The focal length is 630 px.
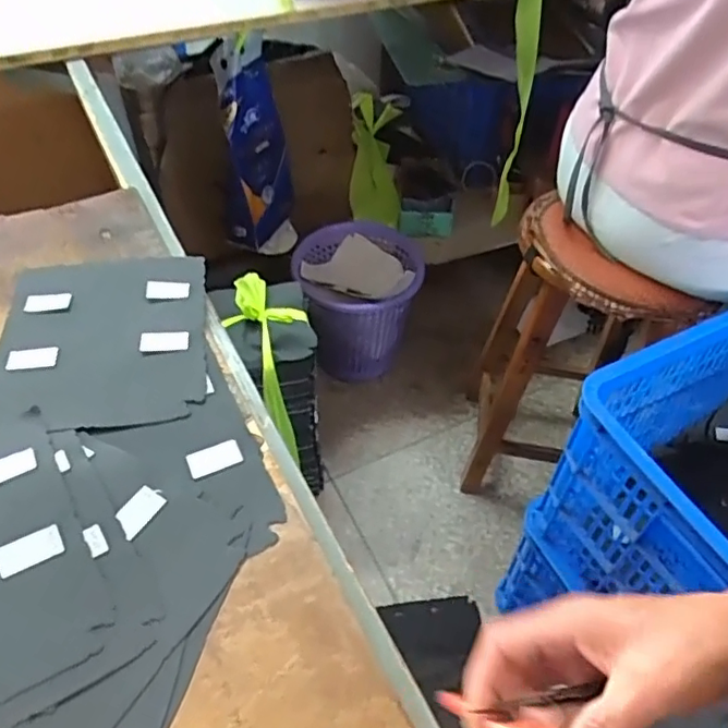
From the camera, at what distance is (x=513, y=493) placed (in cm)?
134.0

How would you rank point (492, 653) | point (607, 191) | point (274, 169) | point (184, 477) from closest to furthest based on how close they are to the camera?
point (492, 653)
point (184, 477)
point (607, 191)
point (274, 169)

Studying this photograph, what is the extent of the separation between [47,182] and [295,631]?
1.018 m

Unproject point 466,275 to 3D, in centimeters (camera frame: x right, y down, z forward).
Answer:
(24.7, -21.3, 152.0)

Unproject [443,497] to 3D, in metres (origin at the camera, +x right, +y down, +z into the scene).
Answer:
(0.166, 0.281, 1.332)

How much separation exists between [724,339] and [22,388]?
0.784m

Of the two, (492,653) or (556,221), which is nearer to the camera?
(492,653)

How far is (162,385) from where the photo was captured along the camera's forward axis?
0.500 m

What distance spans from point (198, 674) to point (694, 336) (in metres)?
0.655

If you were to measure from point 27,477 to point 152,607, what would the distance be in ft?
0.427

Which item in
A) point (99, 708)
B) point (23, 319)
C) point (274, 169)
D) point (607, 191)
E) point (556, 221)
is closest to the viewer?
point (99, 708)

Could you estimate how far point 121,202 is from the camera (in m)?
0.696

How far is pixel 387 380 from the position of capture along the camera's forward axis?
1546 mm

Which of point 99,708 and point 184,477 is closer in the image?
point 99,708

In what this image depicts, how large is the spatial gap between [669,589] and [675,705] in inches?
20.58

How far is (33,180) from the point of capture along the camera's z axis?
1106 mm

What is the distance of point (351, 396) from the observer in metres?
1.509

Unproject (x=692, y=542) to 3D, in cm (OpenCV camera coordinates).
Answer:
(32.9, 17.9, 63.5)

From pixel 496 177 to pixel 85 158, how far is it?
1025 mm

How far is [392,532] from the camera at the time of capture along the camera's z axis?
1.271 metres

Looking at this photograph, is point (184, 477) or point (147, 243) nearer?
point (184, 477)

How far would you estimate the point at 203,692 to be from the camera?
35.7 cm

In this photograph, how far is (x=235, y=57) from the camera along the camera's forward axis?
1.301m
